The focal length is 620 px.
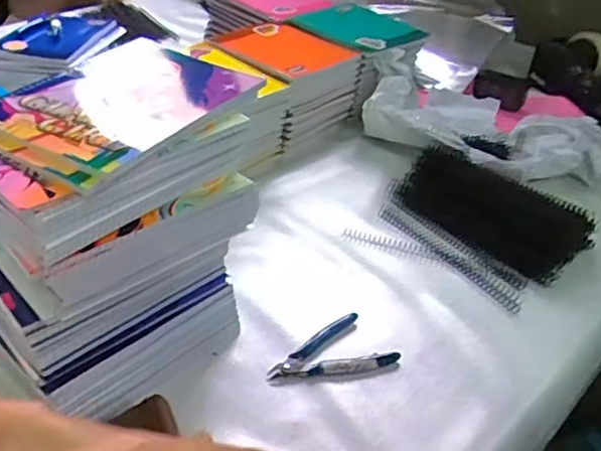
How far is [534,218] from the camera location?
80.6 centimetres

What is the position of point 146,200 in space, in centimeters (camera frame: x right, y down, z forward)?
(-12.0, -1.9, 48.1)

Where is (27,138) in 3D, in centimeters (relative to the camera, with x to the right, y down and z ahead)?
(-19.8, -6.3, 44.5)

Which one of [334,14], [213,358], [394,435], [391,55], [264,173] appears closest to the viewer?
[394,435]

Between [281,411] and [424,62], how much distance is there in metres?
0.788

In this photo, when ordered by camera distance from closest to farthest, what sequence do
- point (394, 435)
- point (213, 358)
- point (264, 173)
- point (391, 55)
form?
point (394, 435) → point (213, 358) → point (264, 173) → point (391, 55)

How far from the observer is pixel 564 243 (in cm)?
78.3

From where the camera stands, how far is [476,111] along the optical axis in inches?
42.11

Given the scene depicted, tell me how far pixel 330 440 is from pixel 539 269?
1.215 feet

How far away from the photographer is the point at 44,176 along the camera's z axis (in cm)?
42.1

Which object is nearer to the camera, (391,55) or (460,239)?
(460,239)

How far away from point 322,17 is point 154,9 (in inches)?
19.58

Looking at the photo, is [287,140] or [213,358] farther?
[287,140]

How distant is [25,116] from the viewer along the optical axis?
1.536 feet

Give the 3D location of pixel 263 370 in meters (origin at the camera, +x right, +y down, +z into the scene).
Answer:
(-0.036, 0.141, 0.603)

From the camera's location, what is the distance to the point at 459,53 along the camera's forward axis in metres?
1.194

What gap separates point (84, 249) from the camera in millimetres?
454

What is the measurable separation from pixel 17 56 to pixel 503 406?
900 millimetres

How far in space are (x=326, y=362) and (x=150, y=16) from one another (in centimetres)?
109.2

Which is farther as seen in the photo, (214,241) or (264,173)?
(264,173)

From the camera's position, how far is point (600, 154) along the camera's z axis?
957mm

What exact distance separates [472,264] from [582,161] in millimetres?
289

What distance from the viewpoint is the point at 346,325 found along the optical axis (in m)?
0.657
